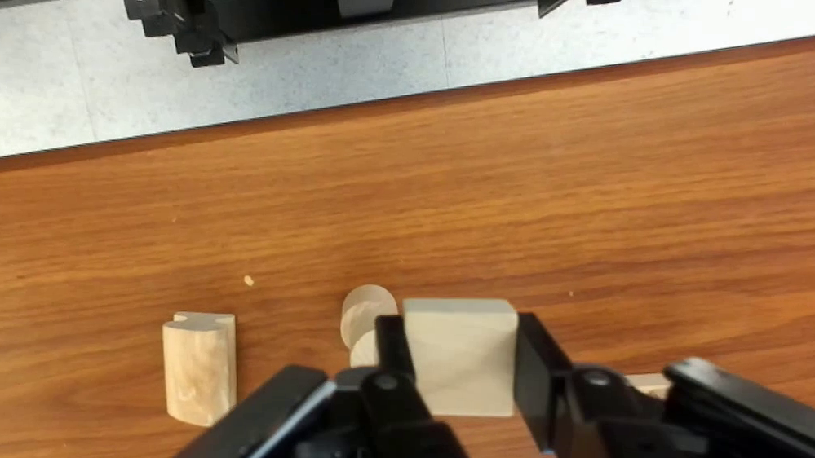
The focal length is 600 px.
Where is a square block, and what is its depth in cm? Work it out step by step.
Pixel: (458, 328)
Edges: (460, 299), (460, 415)
Span in the image = 415 - 299 = 116 px
Real span ~ 3.4 cm
Distance = focal length * real span / span in the image = 600 * 3.4 / 116 = 17.6 cm
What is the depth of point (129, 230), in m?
0.305
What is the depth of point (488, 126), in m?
0.292
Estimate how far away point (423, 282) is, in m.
0.311
